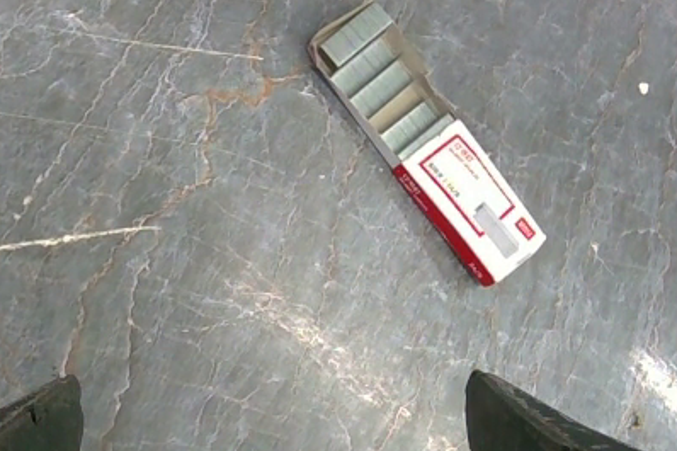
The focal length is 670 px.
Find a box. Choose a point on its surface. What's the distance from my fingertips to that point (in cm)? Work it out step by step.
Where the fingertips would meet: pixel (270, 395), depth ~ 14.9 cm
Box: pixel (363, 55), depth ~ 29.9 cm
Forward = object depth - fingertip depth = 29.9 - 14.9 = 15.0 cm
Right of the fingertips ~ 3.9 cm
Down from the fingertips ~ -13.3 cm
Total distance = sqrt(forward**2 + right**2 + down**2) = sqrt(15.0**2 + 3.9**2 + (-13.3)**2) = 20.4 cm
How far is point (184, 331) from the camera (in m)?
0.266
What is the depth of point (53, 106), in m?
0.260
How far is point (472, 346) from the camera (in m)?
0.306
